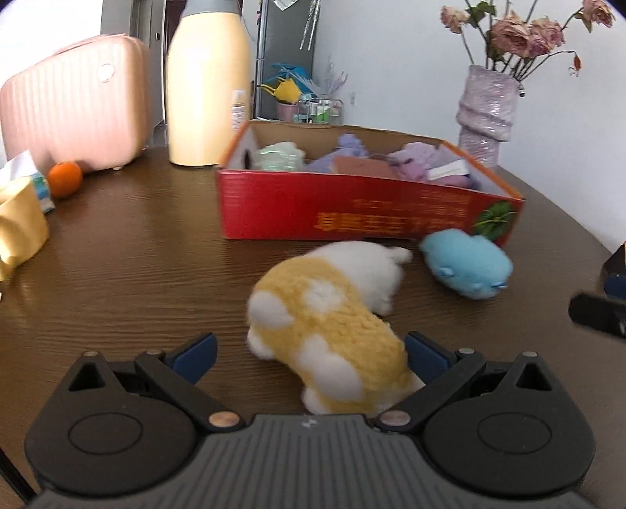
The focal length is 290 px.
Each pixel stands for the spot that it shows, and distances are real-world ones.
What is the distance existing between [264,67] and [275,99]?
0.399 m

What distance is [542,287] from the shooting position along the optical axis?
25.5cm

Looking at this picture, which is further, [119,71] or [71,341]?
[119,71]

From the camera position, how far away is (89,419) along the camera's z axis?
0.045 meters

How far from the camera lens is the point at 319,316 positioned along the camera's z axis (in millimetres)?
135

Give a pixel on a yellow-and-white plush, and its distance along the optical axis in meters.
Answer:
[333,325], 0.132 meters

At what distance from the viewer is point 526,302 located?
0.235 meters

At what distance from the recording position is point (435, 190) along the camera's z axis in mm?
252

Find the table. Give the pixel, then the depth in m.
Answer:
[117, 251], 0.242 m

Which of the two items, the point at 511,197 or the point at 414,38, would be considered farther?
the point at 414,38

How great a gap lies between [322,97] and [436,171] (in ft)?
6.904

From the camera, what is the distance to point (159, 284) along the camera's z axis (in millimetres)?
215

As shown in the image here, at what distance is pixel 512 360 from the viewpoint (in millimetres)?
179

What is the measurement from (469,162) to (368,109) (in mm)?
1364

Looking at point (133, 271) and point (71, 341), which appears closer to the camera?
point (71, 341)

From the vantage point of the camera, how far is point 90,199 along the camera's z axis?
12.73 inches

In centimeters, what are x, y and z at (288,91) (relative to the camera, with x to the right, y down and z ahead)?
(-21.3, -152.7, 232.2)

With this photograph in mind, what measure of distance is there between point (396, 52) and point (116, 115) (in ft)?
4.434

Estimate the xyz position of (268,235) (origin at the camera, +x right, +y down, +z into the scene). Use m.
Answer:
(-0.040, -0.023, 0.270)
